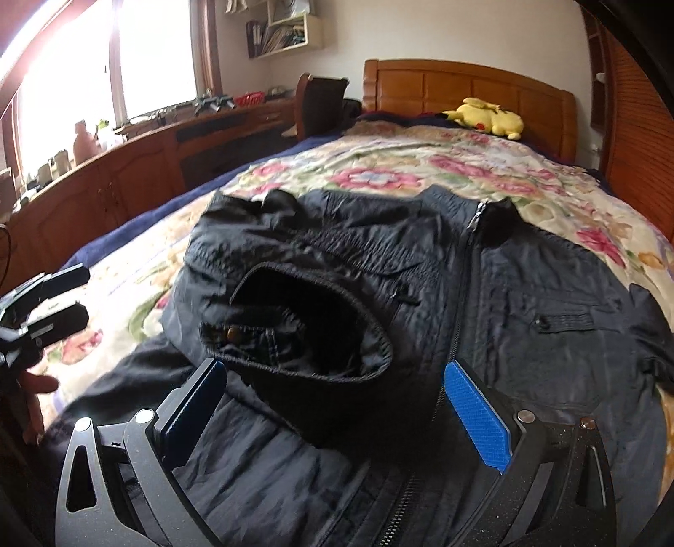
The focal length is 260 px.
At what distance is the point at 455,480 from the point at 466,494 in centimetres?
1.2

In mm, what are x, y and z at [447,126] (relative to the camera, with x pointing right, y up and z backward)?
(584, 820, -1093)

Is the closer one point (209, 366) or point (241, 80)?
point (209, 366)

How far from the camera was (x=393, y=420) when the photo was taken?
0.137 meters

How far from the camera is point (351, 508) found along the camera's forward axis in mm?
98

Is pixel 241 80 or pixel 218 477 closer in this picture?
pixel 218 477

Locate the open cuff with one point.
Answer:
[304, 325]

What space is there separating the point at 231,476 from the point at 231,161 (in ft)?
4.597

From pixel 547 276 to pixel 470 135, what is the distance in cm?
117.6

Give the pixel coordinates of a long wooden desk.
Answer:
(140,156)

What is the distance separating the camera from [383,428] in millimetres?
134

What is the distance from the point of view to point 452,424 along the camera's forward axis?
13.0 centimetres

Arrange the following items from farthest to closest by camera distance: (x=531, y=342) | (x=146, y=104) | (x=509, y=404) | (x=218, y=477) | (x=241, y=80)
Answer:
(x=241, y=80)
(x=146, y=104)
(x=531, y=342)
(x=218, y=477)
(x=509, y=404)

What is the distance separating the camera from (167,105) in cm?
111.6

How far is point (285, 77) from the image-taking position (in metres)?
1.575

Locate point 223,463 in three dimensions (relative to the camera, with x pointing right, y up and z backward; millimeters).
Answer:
(-64, -103, -118)

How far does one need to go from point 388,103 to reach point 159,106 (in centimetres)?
146.2

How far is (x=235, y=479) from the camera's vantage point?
0.362ft

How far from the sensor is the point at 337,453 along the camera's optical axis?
12.4cm
